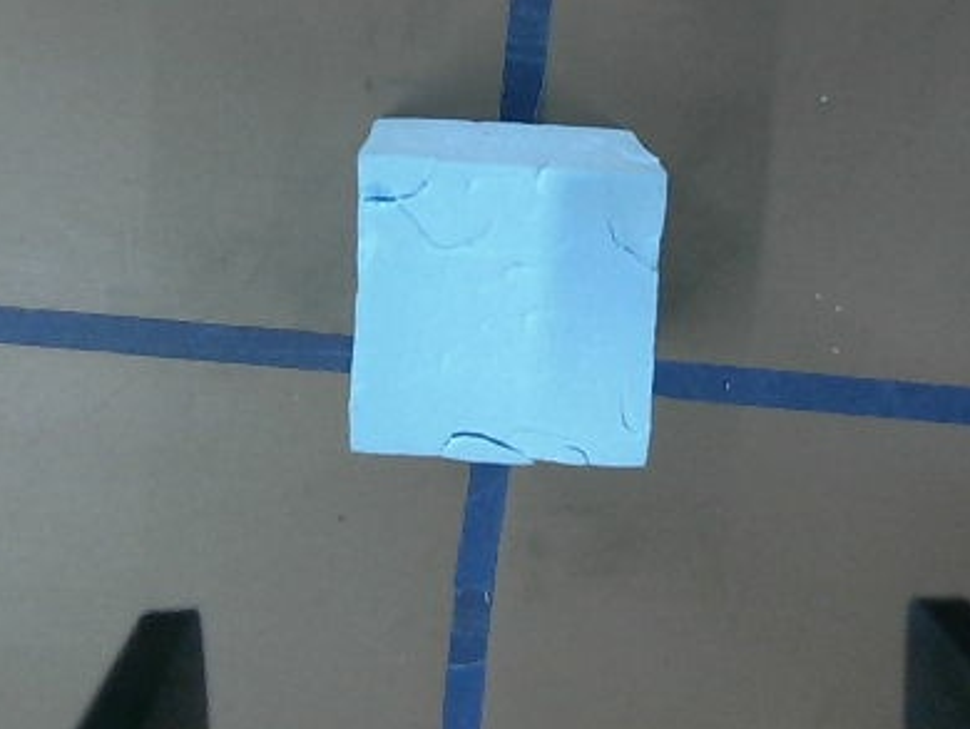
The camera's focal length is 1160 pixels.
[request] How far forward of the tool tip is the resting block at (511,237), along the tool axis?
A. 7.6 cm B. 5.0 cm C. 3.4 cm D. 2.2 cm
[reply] A.
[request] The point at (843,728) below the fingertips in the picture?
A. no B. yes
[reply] B.
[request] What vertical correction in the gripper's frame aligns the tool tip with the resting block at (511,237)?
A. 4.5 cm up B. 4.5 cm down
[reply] A.
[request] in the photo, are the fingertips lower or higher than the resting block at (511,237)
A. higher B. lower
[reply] B.
